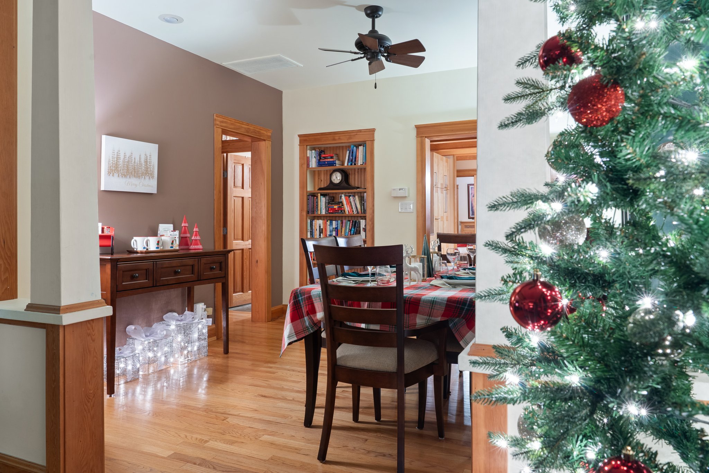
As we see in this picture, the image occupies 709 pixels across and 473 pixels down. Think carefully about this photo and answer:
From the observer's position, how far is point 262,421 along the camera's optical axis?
266 cm

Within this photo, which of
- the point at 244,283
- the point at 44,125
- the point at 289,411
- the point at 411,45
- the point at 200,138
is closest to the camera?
the point at 44,125

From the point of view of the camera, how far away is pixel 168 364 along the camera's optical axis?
380 cm

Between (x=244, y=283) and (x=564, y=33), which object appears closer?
(x=564, y=33)

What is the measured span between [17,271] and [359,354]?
1651 millimetres

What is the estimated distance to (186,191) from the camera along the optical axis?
4.45 m

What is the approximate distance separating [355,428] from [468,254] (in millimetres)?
1524

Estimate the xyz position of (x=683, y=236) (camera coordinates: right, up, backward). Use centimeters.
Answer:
(48, 0, -67)

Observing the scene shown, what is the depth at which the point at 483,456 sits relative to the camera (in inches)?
47.0

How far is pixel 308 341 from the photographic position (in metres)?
2.52

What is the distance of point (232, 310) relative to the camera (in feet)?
20.8

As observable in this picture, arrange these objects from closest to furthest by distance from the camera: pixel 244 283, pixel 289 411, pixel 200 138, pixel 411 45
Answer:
pixel 289 411 < pixel 411 45 < pixel 200 138 < pixel 244 283

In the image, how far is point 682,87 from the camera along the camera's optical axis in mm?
651

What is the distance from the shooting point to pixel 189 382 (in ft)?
11.1

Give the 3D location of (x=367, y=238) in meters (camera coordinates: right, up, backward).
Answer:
(0.16, -0.03, -5.59)

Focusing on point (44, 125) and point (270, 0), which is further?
point (270, 0)

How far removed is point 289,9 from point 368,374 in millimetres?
2945

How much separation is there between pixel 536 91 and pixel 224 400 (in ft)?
9.18

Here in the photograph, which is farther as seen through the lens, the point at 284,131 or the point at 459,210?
the point at 459,210

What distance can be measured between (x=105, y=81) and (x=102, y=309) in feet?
8.21

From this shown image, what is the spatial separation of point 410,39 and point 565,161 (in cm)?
394

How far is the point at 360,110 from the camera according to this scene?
5.55 m

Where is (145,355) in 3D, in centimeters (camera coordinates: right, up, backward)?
(-163, -93, -359)
